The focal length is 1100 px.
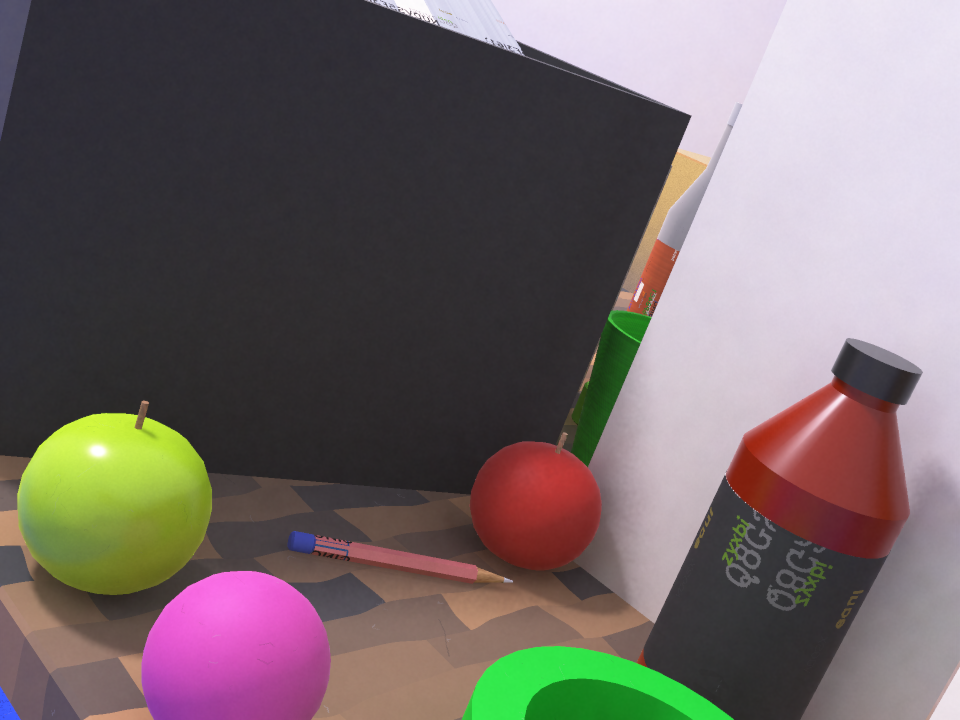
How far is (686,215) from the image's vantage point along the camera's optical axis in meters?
0.832

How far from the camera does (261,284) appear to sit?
0.475m

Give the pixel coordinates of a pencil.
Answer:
(390, 559)

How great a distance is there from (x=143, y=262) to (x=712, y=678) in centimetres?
28.0

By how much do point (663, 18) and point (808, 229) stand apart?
2467 millimetres

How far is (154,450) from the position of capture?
1.245ft

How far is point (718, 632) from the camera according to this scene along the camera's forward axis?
422 millimetres

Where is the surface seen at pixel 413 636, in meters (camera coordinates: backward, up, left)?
(-0.440, -0.110, 0.027)

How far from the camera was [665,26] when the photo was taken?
278.3 cm

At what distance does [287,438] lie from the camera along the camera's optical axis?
0.516m

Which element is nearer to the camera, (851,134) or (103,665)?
(103,665)

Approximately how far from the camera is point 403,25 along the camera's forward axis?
0.453 metres

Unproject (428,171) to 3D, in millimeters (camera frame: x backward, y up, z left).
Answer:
(-488, 83, 23)

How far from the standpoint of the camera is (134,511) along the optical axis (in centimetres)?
36.7

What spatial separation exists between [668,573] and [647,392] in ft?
0.280

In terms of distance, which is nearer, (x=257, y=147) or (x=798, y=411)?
(x=798, y=411)

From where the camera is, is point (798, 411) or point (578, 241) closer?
point (798, 411)

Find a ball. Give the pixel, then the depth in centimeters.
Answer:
(236, 652), 31.3 centimeters

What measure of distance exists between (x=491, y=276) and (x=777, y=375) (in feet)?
0.462
